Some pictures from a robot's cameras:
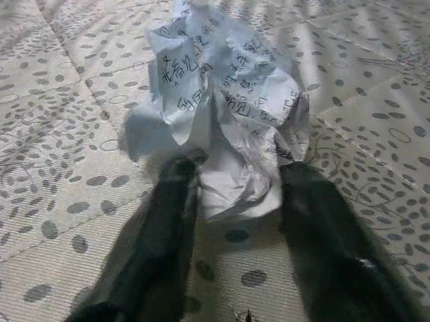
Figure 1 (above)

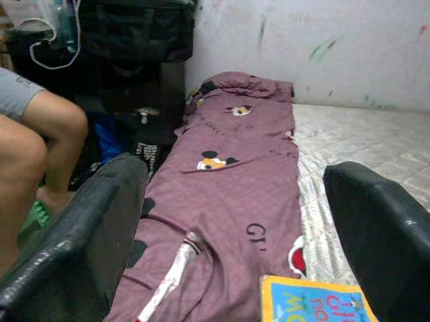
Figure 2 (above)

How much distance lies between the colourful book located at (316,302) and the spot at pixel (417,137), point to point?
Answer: 99.8 centimetres
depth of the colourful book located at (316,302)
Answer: 44.9 centimetres
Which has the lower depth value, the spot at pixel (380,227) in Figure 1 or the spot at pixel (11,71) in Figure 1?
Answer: the spot at pixel (380,227) in Figure 1
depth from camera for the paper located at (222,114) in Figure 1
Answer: 9.7 centimetres
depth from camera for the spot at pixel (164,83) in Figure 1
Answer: 9.9 centimetres
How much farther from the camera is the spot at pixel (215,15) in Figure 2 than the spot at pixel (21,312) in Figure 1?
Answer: 124.9 centimetres
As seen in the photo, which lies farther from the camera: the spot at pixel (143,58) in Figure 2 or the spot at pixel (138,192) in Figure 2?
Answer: the spot at pixel (143,58) in Figure 2
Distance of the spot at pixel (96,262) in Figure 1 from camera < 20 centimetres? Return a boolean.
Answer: true
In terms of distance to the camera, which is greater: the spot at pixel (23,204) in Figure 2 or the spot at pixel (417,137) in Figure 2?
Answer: the spot at pixel (417,137) in Figure 2
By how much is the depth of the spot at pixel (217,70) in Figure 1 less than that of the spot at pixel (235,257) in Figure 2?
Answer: 34.6 centimetres
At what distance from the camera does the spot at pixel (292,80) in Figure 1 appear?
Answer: 11.4 centimetres
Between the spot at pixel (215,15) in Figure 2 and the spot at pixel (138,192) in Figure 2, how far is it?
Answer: 143.5 centimetres
